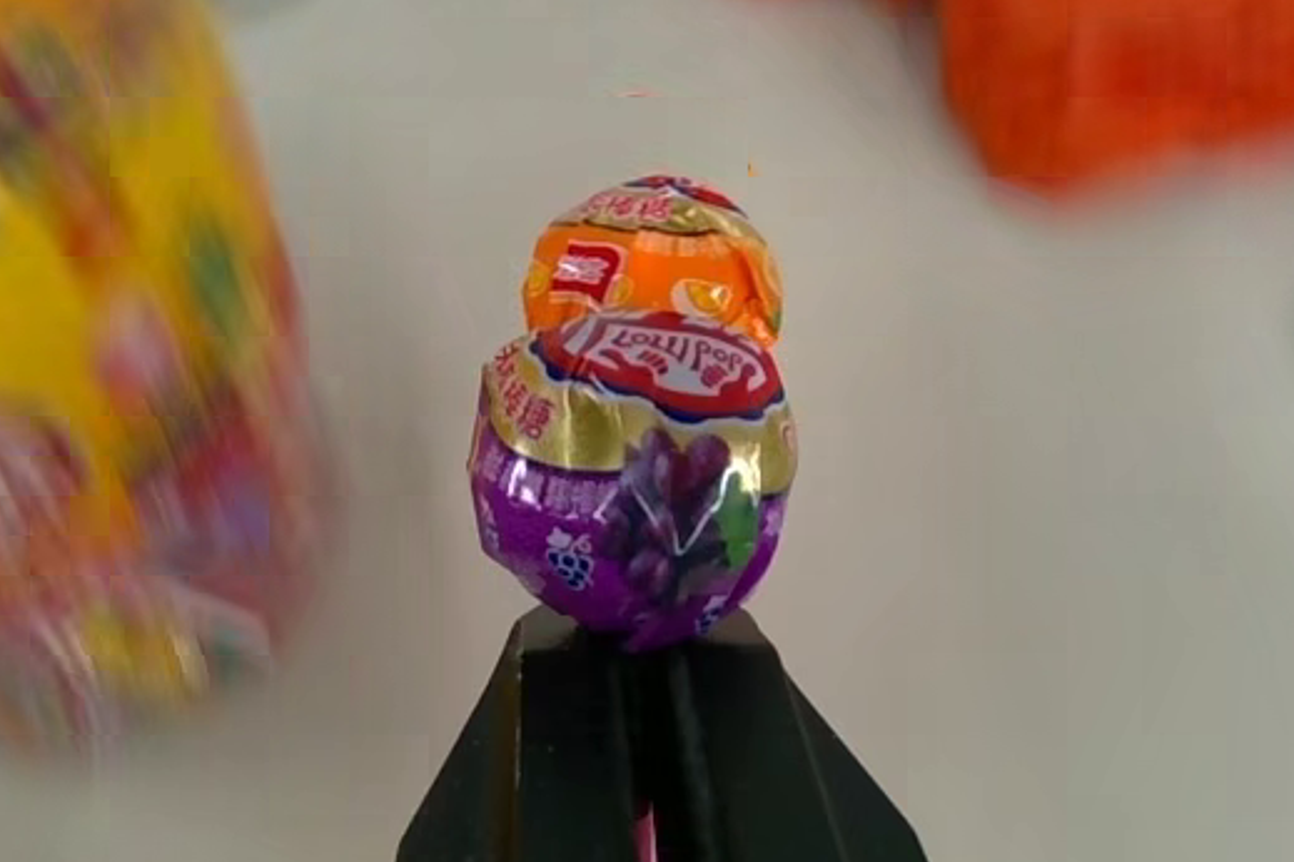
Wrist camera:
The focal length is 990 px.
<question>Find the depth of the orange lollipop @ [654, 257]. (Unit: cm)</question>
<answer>About 10.8 centimetres</answer>
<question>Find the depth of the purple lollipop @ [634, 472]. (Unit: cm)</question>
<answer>About 7.5 centimetres</answer>
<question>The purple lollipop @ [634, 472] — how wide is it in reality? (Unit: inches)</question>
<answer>About 1.0 inches</answer>
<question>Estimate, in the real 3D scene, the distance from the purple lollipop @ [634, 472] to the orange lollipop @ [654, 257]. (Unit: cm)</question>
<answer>About 4.2 centimetres</answer>
